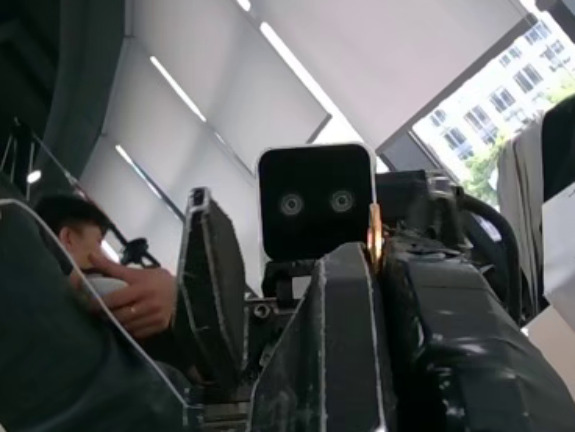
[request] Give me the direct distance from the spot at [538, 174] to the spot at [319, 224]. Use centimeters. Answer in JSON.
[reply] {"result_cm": 87.9}
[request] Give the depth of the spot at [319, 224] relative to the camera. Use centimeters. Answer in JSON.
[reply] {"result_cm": 21.1}
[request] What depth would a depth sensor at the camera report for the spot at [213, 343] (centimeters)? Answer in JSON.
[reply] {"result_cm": 14.7}
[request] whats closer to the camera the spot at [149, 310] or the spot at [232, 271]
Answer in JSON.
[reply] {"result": "spot at [232, 271]"}
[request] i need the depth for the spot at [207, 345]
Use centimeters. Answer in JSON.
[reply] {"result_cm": 14.7}
